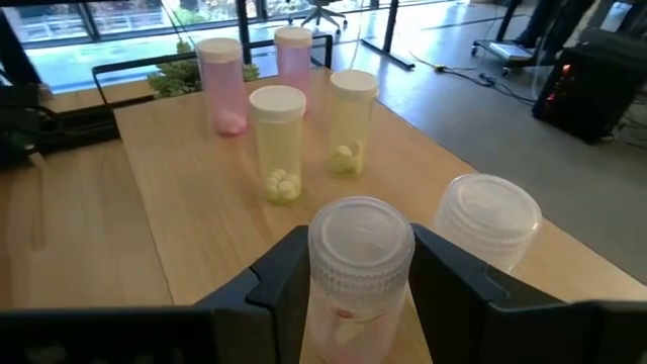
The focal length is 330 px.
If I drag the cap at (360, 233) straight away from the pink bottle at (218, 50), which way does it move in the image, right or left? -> Right
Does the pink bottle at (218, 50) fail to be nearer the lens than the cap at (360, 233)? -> Yes
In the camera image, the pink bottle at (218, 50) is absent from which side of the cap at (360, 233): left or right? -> Right
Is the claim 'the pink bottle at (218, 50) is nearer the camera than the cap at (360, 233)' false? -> Yes
